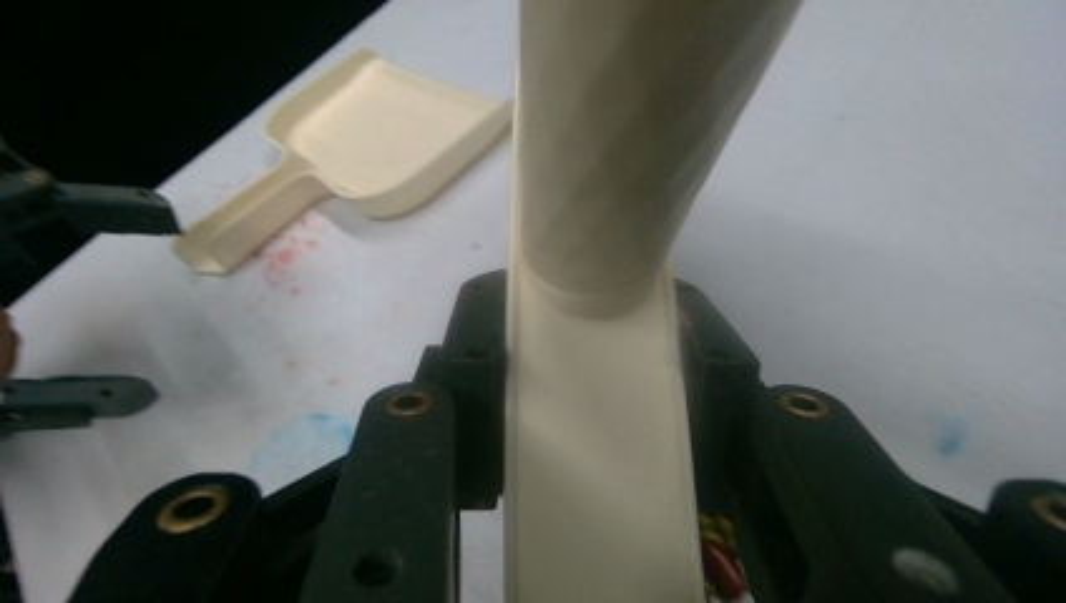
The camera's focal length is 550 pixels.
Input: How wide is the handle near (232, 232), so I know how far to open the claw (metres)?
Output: It measures about 0.028 m.
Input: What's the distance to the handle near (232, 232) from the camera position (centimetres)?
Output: 29.2 cm from the camera.
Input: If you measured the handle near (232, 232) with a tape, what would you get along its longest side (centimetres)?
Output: Around 8.3 cm, longest side.
